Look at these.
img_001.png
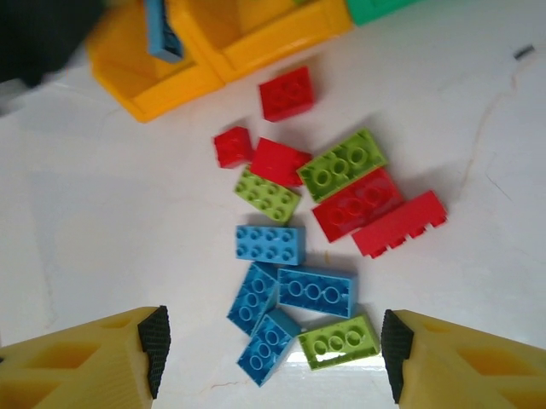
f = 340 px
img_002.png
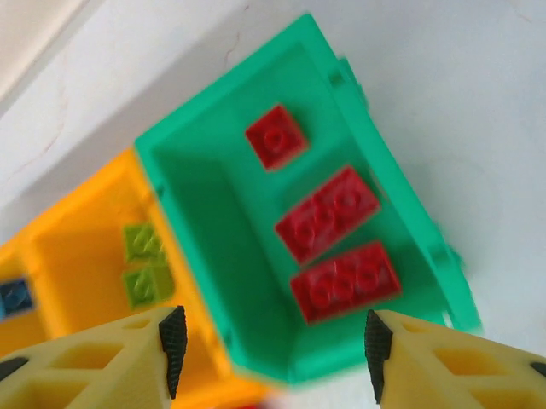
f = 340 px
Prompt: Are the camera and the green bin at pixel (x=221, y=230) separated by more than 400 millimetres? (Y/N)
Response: N

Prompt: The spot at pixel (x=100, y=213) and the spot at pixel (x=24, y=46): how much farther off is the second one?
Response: 84 millimetres

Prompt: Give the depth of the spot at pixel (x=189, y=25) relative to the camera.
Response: 266 millimetres

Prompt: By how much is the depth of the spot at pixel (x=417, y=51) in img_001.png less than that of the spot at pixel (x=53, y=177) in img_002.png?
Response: 84 millimetres

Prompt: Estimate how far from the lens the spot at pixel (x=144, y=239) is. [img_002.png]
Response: 266 millimetres

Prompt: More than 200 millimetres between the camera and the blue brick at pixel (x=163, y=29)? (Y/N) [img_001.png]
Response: Y

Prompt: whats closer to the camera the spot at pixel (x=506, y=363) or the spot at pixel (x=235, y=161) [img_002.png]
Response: the spot at pixel (x=506, y=363)

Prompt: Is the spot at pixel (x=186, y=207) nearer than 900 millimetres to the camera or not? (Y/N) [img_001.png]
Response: Y

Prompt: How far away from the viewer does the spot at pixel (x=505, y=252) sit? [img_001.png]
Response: 227 millimetres

